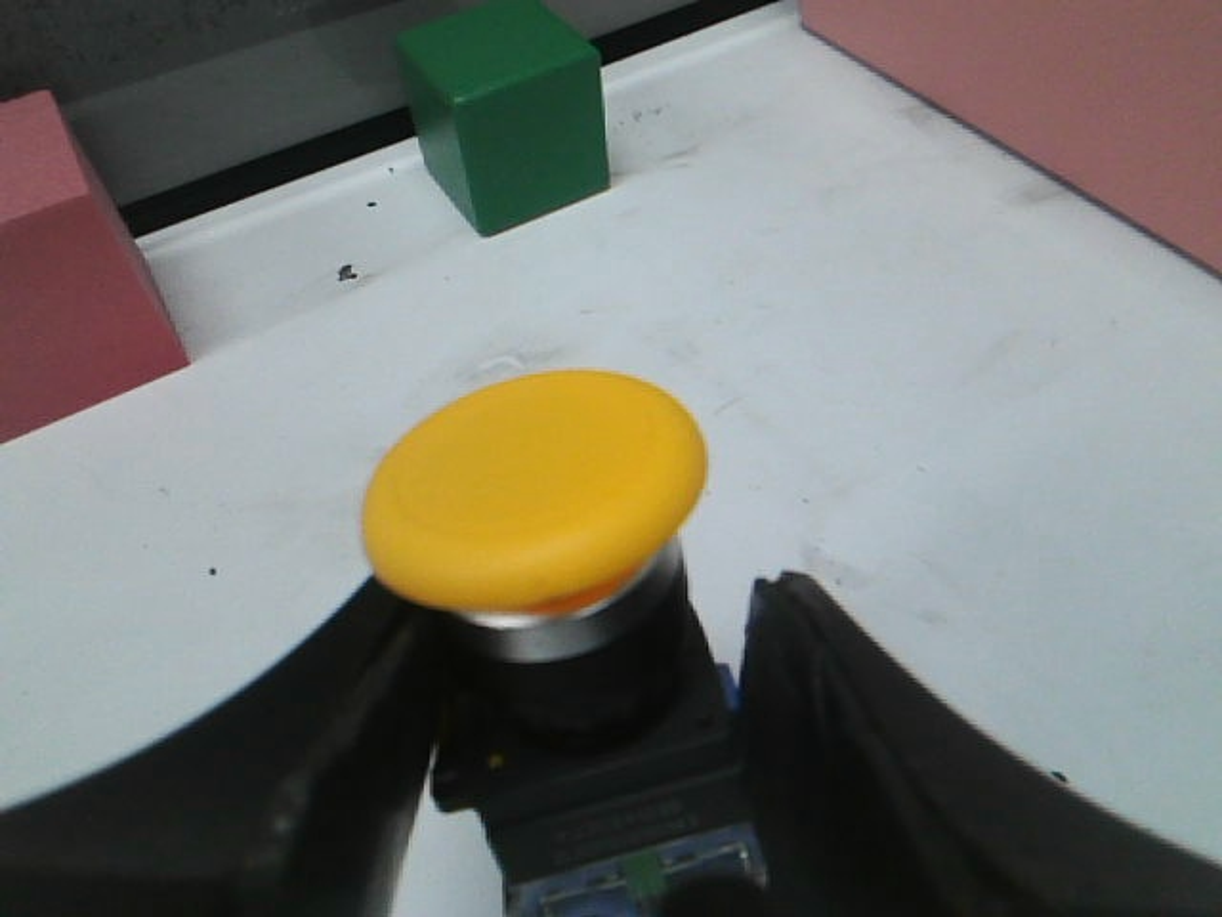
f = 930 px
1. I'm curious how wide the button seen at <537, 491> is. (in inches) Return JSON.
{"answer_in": 1.5}
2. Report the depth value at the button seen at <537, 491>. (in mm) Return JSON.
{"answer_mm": 101}
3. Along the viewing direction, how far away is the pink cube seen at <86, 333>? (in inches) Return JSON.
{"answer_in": 9.8}
